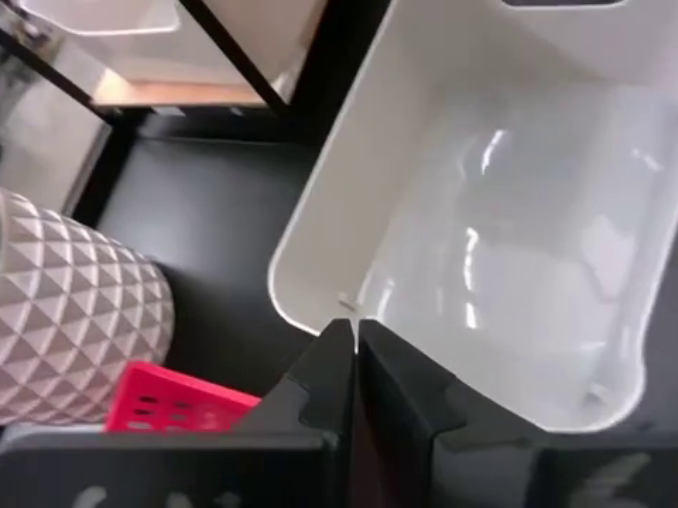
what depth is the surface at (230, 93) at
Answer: 31.1 centimeters
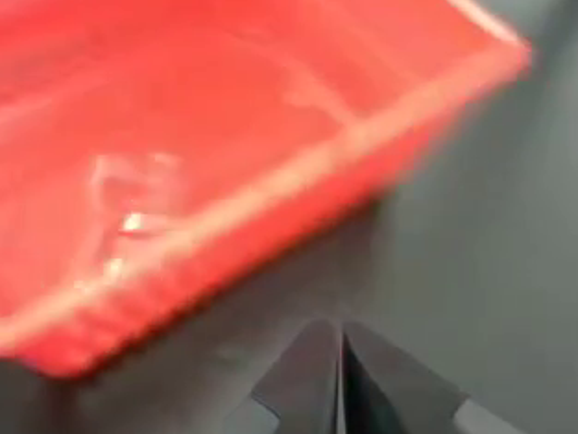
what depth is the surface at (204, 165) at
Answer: 19.1 centimeters
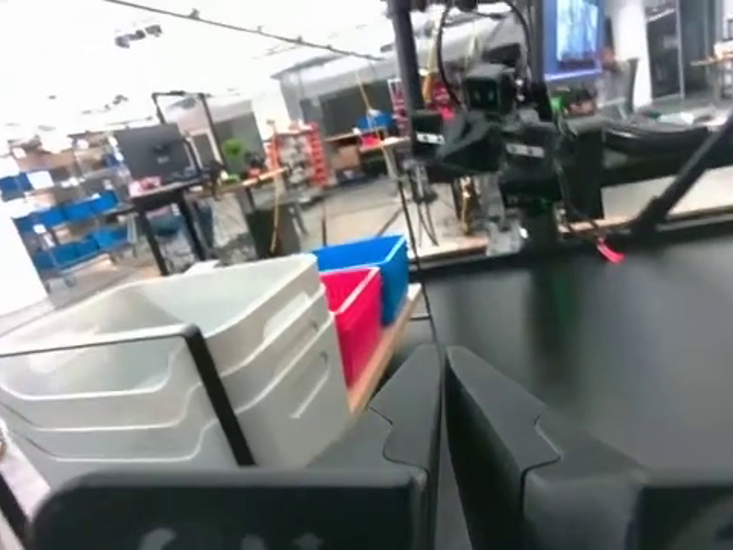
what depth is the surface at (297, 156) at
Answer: 404.4 centimeters
